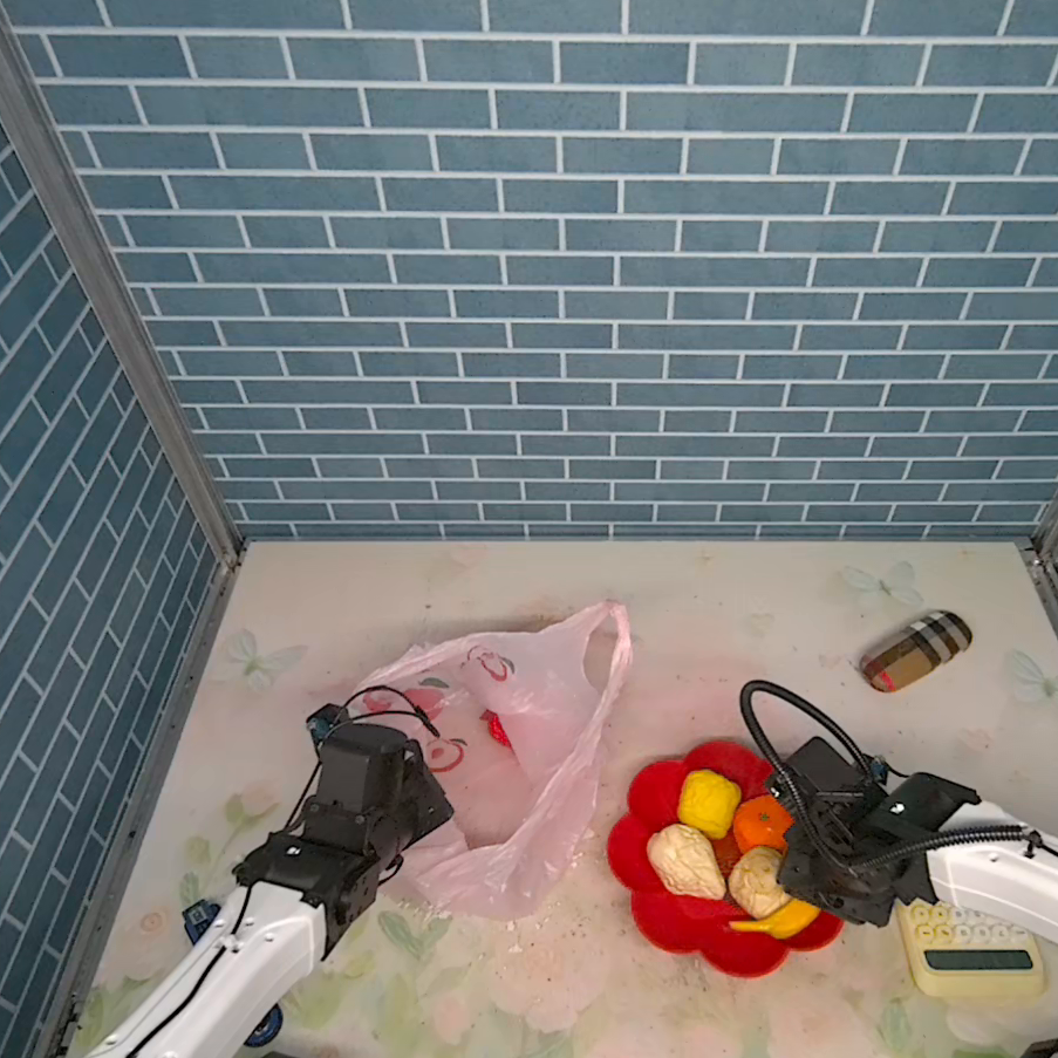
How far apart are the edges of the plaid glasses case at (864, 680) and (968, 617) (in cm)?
17.1
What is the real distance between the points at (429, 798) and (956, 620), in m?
0.72
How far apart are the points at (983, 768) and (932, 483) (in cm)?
40.9
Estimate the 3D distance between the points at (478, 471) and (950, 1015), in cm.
85.0
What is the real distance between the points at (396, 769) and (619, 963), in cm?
34.4
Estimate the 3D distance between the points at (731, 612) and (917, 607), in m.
0.25
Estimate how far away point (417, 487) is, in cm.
119.6
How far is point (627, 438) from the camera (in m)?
1.13
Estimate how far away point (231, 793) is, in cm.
98.0
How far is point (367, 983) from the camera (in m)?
0.85
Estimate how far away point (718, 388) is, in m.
1.07
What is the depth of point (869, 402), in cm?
109.3
